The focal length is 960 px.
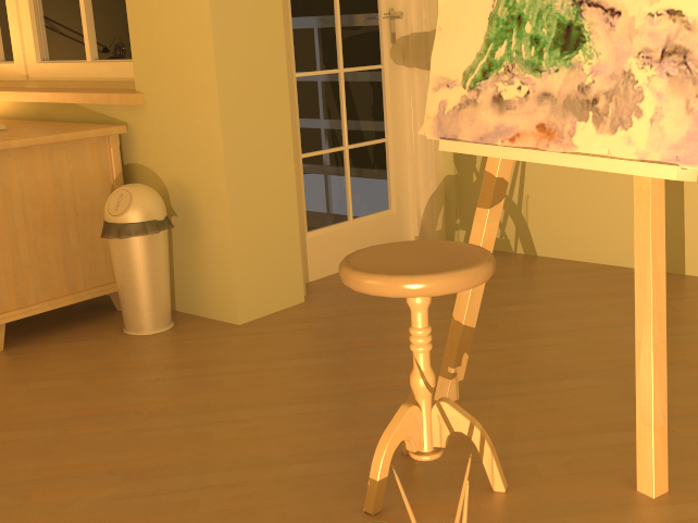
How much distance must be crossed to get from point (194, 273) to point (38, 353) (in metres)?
0.62

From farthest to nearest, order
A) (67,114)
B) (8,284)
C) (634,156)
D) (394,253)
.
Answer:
(67,114) → (8,284) → (394,253) → (634,156)

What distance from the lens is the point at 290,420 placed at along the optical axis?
2.69 meters

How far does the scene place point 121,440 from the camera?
2.65 meters

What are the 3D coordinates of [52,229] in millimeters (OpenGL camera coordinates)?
(-1067, 115, -3591)

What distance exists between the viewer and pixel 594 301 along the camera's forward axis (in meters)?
3.57

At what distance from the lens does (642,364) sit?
6.99ft

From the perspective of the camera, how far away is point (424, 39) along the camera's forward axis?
4333mm

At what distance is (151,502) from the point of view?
2285mm

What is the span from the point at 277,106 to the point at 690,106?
193cm

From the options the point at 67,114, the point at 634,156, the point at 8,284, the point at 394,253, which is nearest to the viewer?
the point at 634,156

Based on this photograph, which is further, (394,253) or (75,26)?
(75,26)

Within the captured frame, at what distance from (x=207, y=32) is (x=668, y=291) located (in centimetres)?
195

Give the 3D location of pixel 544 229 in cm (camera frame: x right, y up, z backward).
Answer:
(87, 14, -425)

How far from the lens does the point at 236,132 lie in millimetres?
3465

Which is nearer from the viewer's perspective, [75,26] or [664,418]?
[664,418]

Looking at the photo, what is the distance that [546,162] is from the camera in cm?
228

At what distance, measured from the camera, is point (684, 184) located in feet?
12.3

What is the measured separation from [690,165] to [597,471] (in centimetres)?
77

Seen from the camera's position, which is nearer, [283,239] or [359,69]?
[283,239]

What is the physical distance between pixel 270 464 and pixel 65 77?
2.40m

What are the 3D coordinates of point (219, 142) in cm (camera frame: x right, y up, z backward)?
(-45, 42, -344)

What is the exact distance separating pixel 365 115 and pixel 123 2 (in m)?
1.11
